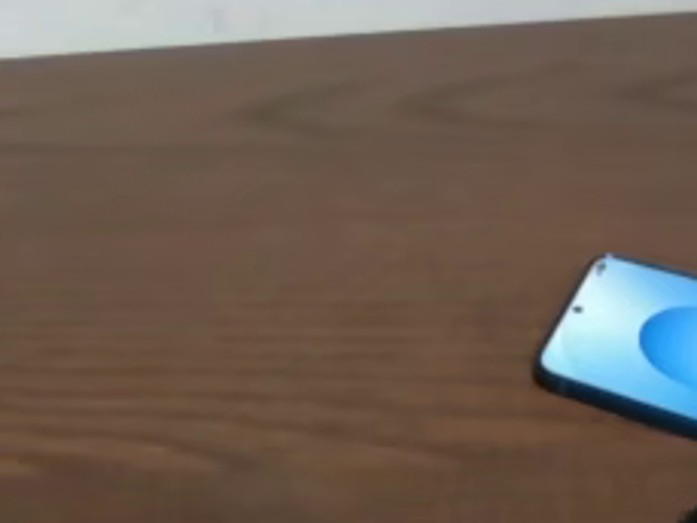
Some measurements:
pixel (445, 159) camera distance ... 478 mm
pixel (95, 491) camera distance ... 315 mm
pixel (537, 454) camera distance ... 328 mm
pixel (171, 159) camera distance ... 488 mm
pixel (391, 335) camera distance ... 375 mm
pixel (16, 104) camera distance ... 547 mm
